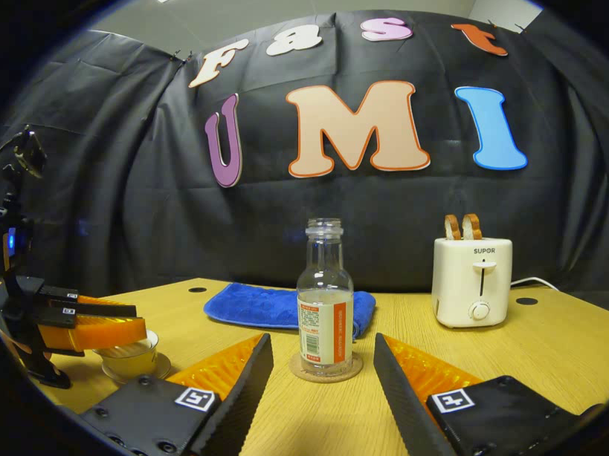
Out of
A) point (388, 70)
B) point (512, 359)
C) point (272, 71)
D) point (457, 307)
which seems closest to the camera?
point (512, 359)

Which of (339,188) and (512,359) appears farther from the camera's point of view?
(339,188)

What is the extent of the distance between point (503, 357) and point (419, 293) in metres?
0.365

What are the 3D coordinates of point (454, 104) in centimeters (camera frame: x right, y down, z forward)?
(38.9, -38.9, 46.3)

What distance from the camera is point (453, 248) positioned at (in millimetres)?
314

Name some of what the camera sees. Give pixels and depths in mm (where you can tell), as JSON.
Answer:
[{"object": "teacup", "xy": [131, 355]}, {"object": "water bottle", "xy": [324, 306]}, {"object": "coaster", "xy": [327, 378], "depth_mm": 215}]

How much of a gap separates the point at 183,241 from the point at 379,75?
0.921 metres

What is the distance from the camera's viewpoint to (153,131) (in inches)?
33.83

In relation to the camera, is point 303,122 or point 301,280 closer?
point 301,280

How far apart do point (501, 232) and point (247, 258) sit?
728 millimetres

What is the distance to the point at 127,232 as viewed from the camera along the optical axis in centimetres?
77.8

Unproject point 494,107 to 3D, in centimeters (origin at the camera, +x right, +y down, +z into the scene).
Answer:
(50.7, -39.4, 41.3)

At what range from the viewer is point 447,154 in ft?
1.600

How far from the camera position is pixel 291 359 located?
0.262 metres

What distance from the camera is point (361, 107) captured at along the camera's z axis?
1.833 feet

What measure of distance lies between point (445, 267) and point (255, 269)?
55.0cm

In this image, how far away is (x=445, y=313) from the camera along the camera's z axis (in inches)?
12.43

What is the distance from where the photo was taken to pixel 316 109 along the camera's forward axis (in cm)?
60.4
